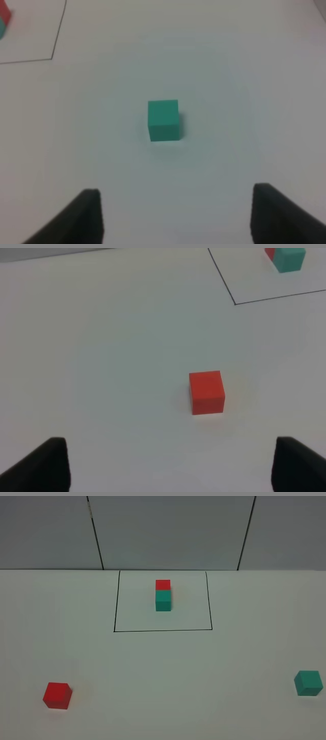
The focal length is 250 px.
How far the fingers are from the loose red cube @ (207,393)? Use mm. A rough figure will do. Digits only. 211
